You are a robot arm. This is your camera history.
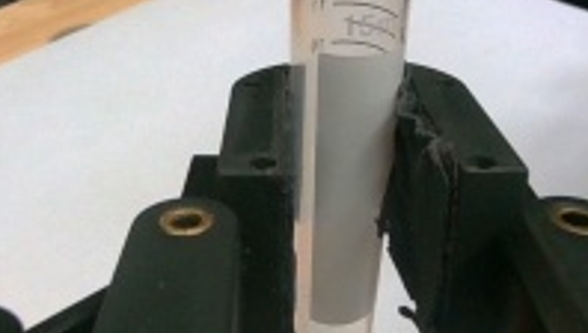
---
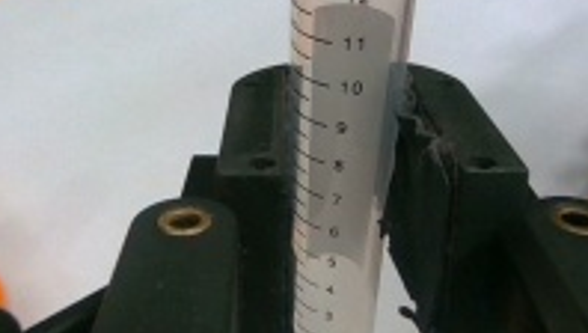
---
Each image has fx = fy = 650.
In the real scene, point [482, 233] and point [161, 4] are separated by 35 centimeters, point to point.
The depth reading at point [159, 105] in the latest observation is 32 centimeters.
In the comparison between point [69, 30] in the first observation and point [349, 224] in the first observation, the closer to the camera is point [349, 224] in the first observation.
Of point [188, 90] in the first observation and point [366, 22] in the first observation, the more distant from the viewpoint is point [188, 90] in the first observation.
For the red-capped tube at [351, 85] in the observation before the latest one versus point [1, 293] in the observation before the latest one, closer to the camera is the red-capped tube at [351, 85] in the observation before the latest one.
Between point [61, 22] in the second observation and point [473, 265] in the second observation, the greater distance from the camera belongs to point [61, 22] in the second observation.
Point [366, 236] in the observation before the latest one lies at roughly 10 centimeters from the camera.
